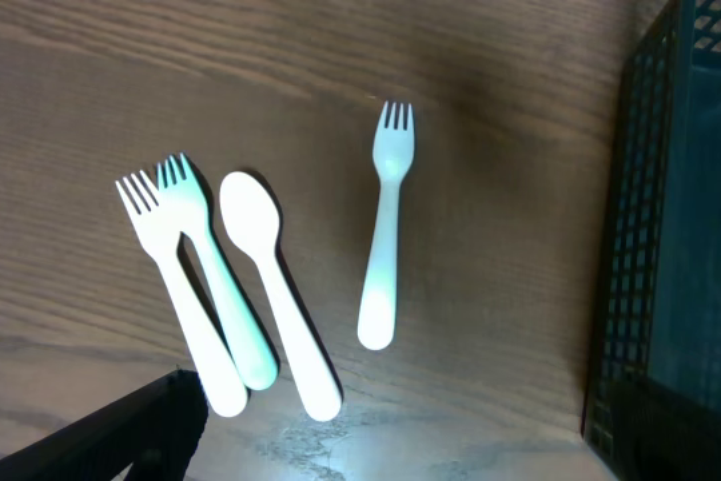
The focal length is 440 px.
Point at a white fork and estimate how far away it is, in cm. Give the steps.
Position in the image: (158, 233)
Opposite edges: (133, 174), (237, 415)
Span in the image = sqrt((237 - 133)^2 + (415 - 174)^2) = 262 px
Real span ≈ 16.6 cm
Depth = focal length * real span / span in the image = 440 * 16.6 / 262 = 27.9 cm
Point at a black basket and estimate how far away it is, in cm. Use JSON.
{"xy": [709, 301], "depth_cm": 27.3}
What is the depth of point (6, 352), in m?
0.264
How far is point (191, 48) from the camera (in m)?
0.297
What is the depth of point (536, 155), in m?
0.289
